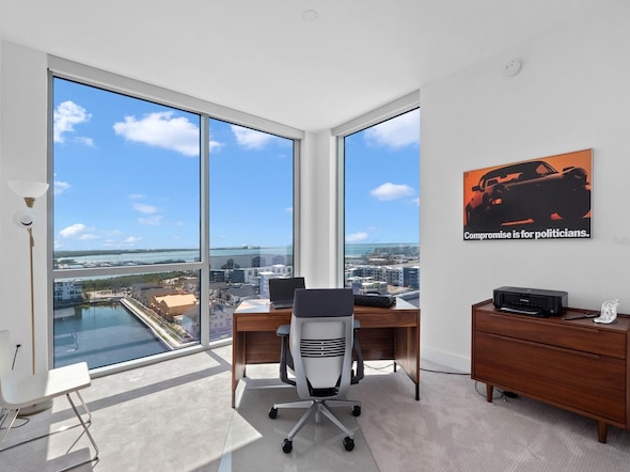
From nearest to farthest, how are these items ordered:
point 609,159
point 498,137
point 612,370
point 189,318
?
point 612,370, point 609,159, point 498,137, point 189,318

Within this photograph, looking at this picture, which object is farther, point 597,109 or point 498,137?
point 498,137

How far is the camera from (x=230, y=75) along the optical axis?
11.3ft

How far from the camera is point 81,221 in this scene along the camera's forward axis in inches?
131

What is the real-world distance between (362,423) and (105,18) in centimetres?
366

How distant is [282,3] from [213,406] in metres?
3.18

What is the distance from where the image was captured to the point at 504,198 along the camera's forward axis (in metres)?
3.09

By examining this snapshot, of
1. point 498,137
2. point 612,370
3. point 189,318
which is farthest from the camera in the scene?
point 189,318

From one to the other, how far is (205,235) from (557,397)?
3777 mm

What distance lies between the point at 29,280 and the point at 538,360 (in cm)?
420

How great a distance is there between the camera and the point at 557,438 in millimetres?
2238

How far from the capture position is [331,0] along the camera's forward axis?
2414 mm

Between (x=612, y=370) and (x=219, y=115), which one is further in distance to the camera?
(x=219, y=115)

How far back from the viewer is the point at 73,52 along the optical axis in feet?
9.77

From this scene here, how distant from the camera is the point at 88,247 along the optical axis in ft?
11.0

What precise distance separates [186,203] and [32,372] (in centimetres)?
218

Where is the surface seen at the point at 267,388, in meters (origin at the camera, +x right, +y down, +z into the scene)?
(-0.44, 1.41, 3.03)

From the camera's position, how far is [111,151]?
11.5 ft

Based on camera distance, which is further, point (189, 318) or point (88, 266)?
point (189, 318)

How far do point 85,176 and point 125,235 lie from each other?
70cm

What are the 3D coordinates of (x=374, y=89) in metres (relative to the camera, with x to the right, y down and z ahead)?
(0.68, -1.70, 3.84)

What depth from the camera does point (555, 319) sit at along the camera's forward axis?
2369mm

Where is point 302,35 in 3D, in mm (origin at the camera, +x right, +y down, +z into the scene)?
(-108, -1695, 2813)
